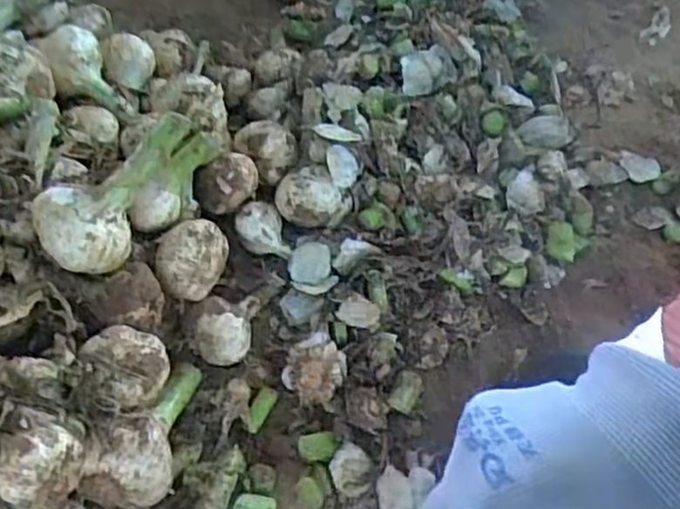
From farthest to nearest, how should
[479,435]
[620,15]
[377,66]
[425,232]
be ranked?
[620,15], [377,66], [425,232], [479,435]

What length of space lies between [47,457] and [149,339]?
0.101 m

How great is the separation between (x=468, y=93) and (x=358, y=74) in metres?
0.098

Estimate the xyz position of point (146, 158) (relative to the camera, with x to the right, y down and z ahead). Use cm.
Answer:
(-11.5, -5.7, 41.4)

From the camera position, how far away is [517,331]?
546 mm

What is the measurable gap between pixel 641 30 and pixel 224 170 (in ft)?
1.727

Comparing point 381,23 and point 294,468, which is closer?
point 294,468

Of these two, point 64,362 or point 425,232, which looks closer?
point 64,362

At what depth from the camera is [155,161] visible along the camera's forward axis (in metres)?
0.417

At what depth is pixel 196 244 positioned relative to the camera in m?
0.462

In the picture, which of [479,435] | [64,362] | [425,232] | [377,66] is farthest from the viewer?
[377,66]

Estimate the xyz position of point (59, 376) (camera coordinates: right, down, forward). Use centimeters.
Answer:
(-15.7, 6.9, 38.9)

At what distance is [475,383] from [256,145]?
250 millimetres

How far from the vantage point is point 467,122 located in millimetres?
590

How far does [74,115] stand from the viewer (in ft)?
1.648

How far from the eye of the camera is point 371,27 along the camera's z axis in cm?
64.4

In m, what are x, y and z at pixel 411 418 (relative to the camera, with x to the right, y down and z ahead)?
(0.051, 0.118, 0.500)

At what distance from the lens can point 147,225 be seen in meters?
0.467

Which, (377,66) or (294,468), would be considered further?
(377,66)

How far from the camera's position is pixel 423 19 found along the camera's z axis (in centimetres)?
67.5

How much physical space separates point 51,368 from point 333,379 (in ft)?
0.631

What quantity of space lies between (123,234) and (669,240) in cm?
45.2

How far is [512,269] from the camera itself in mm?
556
